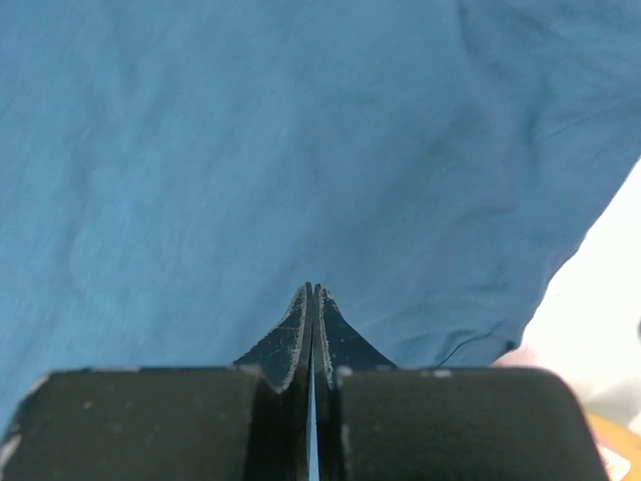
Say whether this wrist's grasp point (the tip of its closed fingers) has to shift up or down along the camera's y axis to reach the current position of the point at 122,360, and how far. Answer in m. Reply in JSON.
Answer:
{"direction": "down", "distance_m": 0.039}

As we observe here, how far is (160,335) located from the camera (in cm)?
19.8

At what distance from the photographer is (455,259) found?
223 millimetres

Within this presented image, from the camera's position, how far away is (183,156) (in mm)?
179

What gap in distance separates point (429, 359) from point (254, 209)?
0.138m

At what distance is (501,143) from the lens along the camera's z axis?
0.689 feet

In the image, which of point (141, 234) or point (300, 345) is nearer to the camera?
point (300, 345)

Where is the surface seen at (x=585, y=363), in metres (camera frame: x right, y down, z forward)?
(0.184, 0.084, 0.267)

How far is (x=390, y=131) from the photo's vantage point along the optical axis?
0.196 m

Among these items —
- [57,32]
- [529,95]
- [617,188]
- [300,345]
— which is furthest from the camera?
[617,188]

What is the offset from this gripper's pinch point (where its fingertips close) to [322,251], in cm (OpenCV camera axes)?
(0.4, -1.6, 5.6)

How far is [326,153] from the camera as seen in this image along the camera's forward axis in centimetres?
19.2

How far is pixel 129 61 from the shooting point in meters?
0.165

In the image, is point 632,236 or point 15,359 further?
point 632,236

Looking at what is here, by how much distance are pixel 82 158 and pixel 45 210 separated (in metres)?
0.029

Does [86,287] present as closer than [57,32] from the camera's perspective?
No

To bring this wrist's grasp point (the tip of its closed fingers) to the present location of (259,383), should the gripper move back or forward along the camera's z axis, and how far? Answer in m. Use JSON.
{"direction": "back", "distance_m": 0.111}

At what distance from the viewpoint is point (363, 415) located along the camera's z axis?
3.1 centimetres

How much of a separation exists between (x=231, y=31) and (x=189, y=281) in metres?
0.117

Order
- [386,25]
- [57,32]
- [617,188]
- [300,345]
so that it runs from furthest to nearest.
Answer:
1. [617,188]
2. [386,25]
3. [57,32]
4. [300,345]

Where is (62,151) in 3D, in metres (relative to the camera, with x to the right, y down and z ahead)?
(-0.111, -0.039, 0.168)

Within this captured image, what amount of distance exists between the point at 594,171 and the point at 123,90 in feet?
0.834

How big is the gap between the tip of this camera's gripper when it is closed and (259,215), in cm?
6.2

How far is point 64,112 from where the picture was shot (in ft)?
0.539

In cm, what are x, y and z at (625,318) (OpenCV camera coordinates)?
(20.9, 5.2, 26.4)

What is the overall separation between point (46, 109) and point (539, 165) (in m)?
0.245

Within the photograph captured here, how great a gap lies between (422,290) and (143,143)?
0.163 meters
